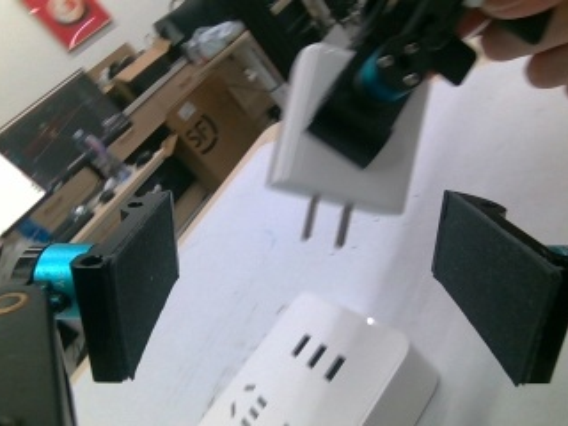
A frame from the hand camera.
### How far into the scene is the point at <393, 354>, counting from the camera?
6.6 inches

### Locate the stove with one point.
not in view

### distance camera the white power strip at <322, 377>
7.2 inches

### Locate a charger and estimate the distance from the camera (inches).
<398, 167>, 5.1 inches

